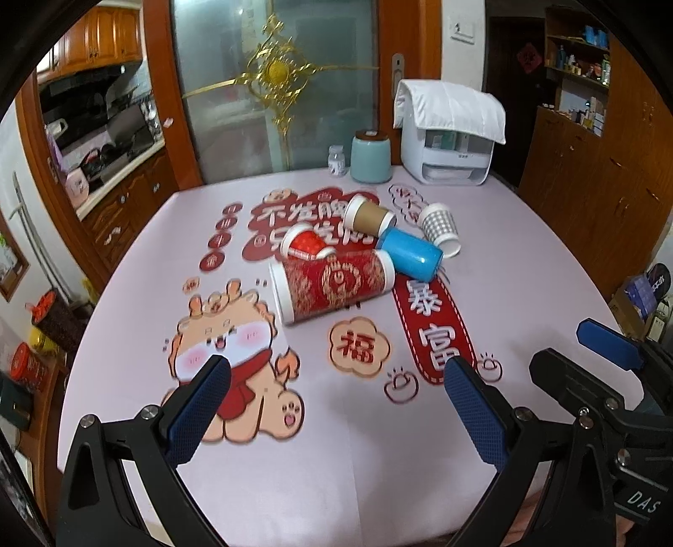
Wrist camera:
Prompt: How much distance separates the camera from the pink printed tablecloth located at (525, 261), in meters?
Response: Approximately 0.451 meters.

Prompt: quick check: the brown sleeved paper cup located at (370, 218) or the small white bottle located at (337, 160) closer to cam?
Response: The brown sleeved paper cup.

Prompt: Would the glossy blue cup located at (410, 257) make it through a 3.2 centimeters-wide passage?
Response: Nope.

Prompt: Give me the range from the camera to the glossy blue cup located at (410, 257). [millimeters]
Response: Approximately 396 millimeters.

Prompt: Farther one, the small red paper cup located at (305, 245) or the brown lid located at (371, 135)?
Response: The brown lid.

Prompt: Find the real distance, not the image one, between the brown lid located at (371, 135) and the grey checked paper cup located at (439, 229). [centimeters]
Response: Approximately 34.9 centimeters.

